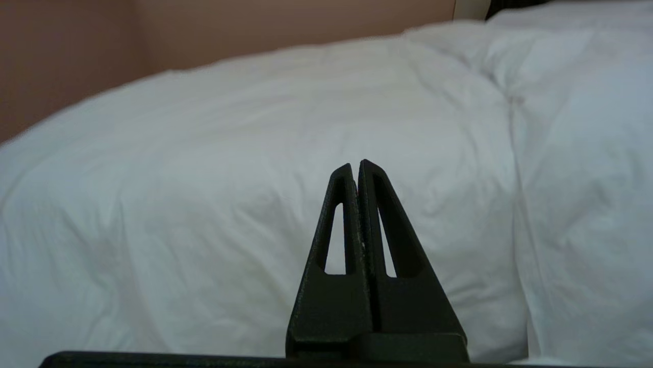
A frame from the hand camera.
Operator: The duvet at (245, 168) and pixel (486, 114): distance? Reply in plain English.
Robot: A string stretched from the duvet at (245, 168) to pixel (486, 114) would measure 441 mm.
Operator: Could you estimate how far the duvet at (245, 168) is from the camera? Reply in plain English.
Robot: In camera coordinates, the duvet at (245, 168) has a depth of 548 mm.
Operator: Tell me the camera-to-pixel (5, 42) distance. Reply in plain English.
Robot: The estimated depth of pixel (5, 42) from the camera is 1494 mm.
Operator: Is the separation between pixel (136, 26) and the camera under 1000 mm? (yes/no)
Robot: No
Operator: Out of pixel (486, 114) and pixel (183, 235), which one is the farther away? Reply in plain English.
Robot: Between pixel (486, 114) and pixel (183, 235), the object deeper in the scene is pixel (486, 114).
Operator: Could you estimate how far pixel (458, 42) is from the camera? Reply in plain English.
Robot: Measured from the camera, pixel (458, 42) is 1148 mm away.
